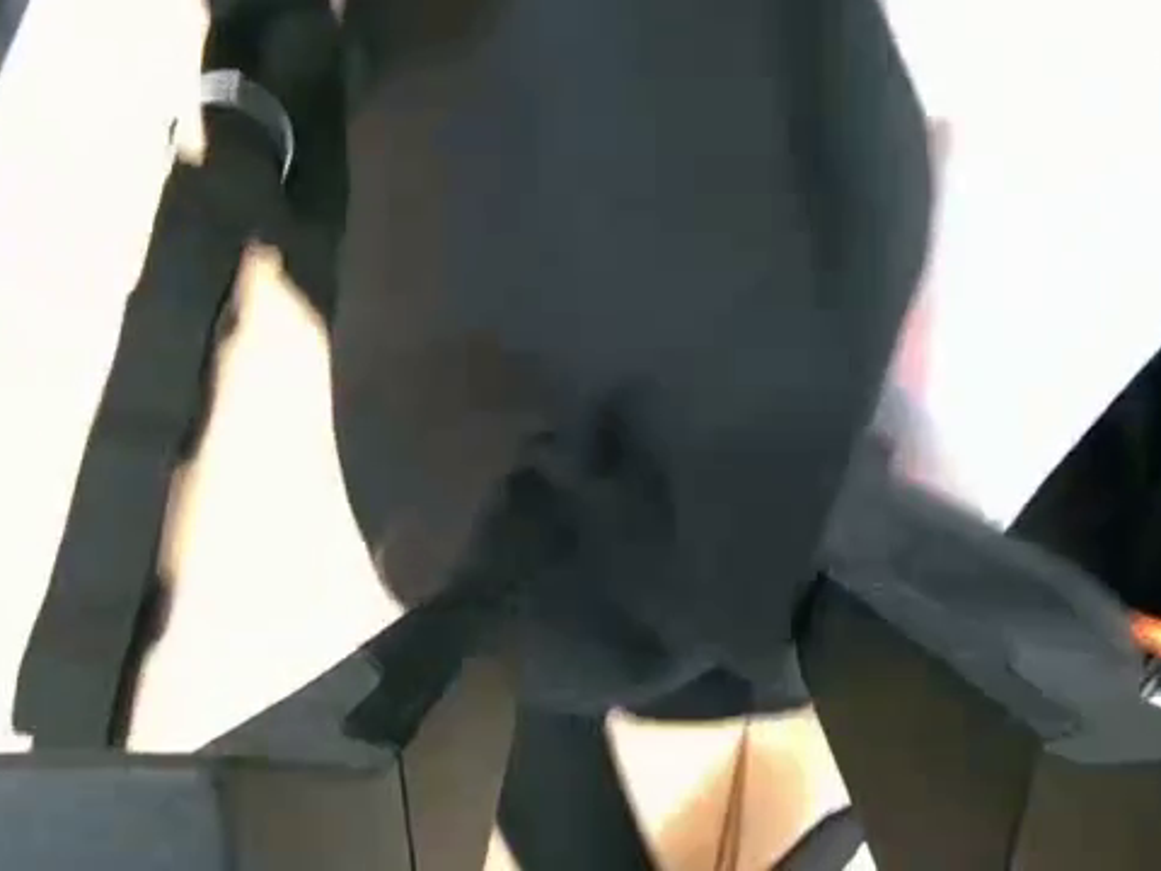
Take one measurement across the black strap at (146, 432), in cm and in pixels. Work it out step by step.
Real span ≈ 3.2 cm
Edge pixels: (95, 418), (195, 447)
Span in pixels = √((195 − 95)² + (447 − 418)²) = 104 px
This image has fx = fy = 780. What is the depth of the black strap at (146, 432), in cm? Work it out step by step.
Distance from the camera = focal length × real span / span in pixels = 780 × 3.2 / 104 = 24.0 cm
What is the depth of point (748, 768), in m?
0.25
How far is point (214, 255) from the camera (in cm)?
25.8
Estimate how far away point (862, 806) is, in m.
0.09
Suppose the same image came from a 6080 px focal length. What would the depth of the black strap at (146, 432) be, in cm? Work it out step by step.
Distance from the camera = focal length × real span / span in pixels = 6080 × 3.2 / 104 = 187.1 cm
